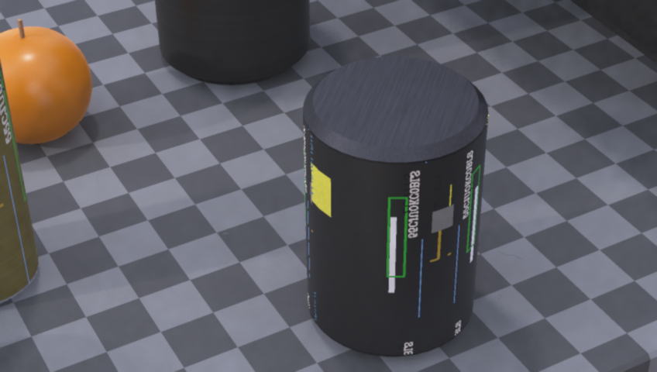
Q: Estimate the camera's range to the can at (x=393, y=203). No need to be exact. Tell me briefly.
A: The can at (x=393, y=203) sits about 49 centimeters away.
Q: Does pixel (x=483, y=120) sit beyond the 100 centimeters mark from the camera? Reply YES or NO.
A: NO
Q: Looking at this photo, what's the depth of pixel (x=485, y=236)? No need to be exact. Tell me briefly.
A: 61 centimeters, roughly.
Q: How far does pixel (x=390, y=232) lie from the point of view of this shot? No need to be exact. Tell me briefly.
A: I'd estimate 50 centimeters.
